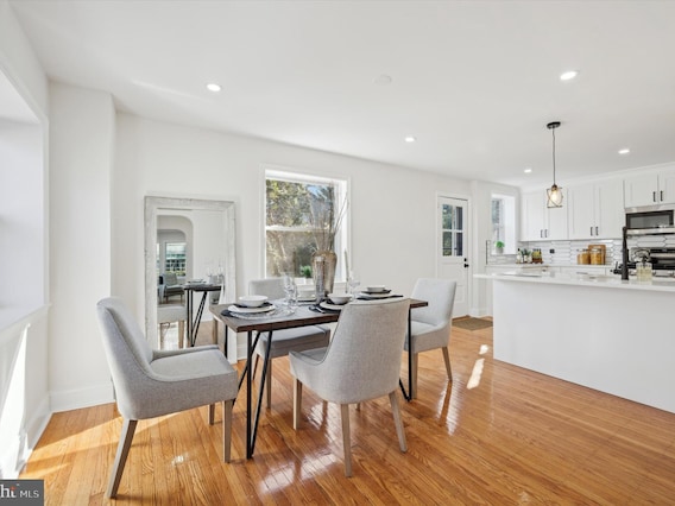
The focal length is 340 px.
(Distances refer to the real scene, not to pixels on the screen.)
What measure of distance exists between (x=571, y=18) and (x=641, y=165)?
4.32 m

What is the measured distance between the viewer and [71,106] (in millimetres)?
2589

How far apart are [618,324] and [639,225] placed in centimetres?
339

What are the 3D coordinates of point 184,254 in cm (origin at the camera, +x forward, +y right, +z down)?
(339, -151, 2)

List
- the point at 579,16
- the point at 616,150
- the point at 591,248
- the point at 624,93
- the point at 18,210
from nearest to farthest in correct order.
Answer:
the point at 579,16
the point at 18,210
the point at 624,93
the point at 616,150
the point at 591,248

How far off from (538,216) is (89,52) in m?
6.67

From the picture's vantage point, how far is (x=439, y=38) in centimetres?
201

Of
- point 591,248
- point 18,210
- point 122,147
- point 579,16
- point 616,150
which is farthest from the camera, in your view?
point 591,248

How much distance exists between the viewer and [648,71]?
2.33 meters

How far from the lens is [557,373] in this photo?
3.03m

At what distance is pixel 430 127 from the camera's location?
345 cm

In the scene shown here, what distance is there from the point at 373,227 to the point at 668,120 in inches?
125

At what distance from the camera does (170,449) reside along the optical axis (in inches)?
77.9

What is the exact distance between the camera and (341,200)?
4.48m

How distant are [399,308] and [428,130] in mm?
2414

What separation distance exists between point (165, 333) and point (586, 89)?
4179 millimetres

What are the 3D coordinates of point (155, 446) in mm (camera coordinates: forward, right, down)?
(2023, -1078, 1142)

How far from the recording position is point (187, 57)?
2.23 metres

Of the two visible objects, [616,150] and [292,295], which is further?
[616,150]

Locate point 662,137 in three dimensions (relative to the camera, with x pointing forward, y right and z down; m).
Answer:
(3.63, 3.52, -1.25)

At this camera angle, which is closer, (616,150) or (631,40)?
(631,40)

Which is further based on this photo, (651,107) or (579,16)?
(651,107)

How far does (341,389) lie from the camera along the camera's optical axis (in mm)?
1730
